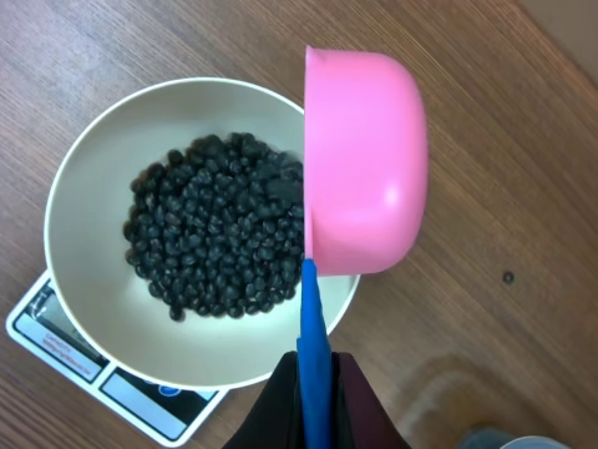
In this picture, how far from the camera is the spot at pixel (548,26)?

The spot at pixel (548,26) sits about 356 mm away.

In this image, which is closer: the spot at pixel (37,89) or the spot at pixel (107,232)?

The spot at pixel (107,232) is the nearer one.

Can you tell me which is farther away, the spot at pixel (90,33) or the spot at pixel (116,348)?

The spot at pixel (90,33) is further away.

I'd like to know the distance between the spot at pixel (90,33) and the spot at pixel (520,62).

Roughly 363 mm.

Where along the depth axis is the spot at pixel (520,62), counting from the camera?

357 mm.

